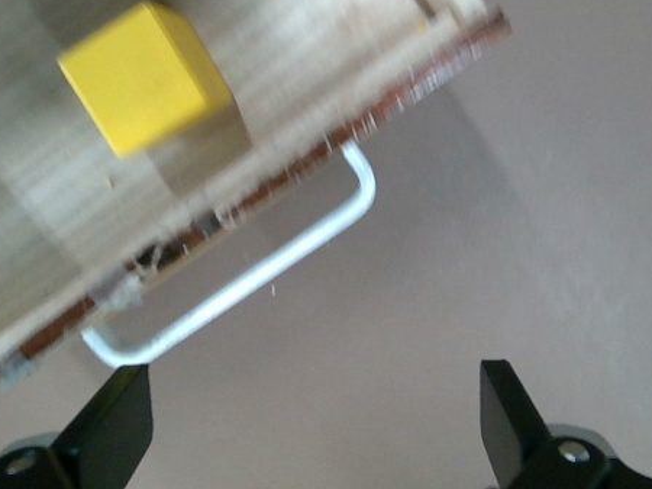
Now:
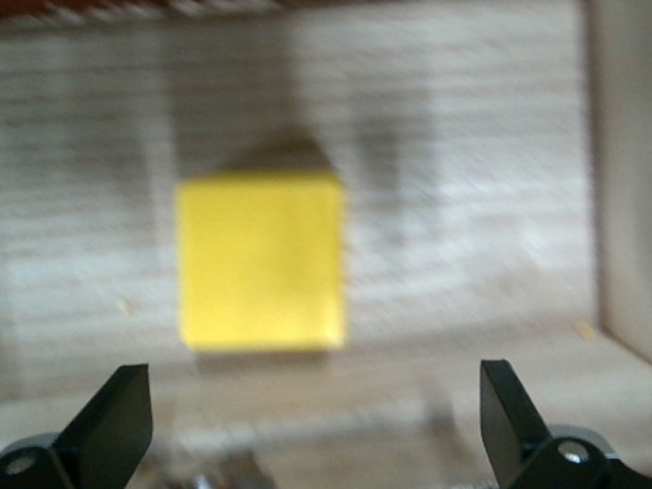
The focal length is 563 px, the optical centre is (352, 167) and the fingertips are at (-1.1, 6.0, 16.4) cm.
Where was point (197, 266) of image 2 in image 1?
[98, 106]
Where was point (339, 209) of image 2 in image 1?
[164, 21]
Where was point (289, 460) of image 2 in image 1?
[228, 201]
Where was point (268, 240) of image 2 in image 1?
[131, 65]
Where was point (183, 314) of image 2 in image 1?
[108, 138]
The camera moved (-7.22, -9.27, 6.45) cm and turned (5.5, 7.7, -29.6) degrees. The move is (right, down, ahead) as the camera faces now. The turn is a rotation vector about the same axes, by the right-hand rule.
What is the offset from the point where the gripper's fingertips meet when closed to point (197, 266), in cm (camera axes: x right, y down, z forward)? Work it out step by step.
Match in image 1: (98, 106)
Lens distortion: small
With the camera's turn undone = (98, 106) rotated by (-5.5, -7.7, 29.6) degrees = (64, 13)
Shift in y = 13 − 266 = -253 px
Pixels from centre = 13 − 167 = -154 px
Depth = (focal length × move down − pixels from centre × move ahead) / shift = (563 × (-9.27) − (-154) × 6.45) / (-253) = (-5219.01 − (-993.3)) / (-253) = -4225.71 / (-253) = 16.7 cm
Right of the camera = (x − centre x) × depth / focal length = (197 − 352) × 16.7 / 563 = -4.6 cm
Down from the camera = (y − centre y) × depth / focal length = (266 − 167) × 16.7 / 563 = 2.9 cm
From the fingertips = (right, down, depth) − fingertips = (-4.6, 2.9, 16.7) − (-1.1, 6.0, 16.4) = (-3.5, -3.1, 0.3) cm
Between the fingers? no
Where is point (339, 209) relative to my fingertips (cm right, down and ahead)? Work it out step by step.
Match in image 1: (164, 21)
Lens distortion: small
With the camera's turn undone = (164, 21) rotated by (-5.5, -7.7, 29.6) degrees = (173, -24)
Shift in y = -24 − 209 = -233 px
Pixels from centre = -24 − 167 = -191 px
Depth = (focal length × move down − pixels from centre × move ahead) / shift = (563 × (-9.27) − (-191) × 6.45) / (-233) = (-5219.01 − (-1231.95)) / (-233) = -3987.06 / (-233) = 17.1 cm
Right of the camera = (x − centre x) × depth / focal length = (339 − 352) × 17.1 / 563 = -0.4 cm
Down from the camera = (y − centre y) × depth / focal length = (209 − 167) × 17.1 / 563 = 1.3 cm
From the fingertips = (right, down, depth) − fingertips = (-0.4, 1.3, 17.1) − (-1.1, 6.0, 16.4) = (0.7, -4.7, 0.7) cm
Between the fingers? no
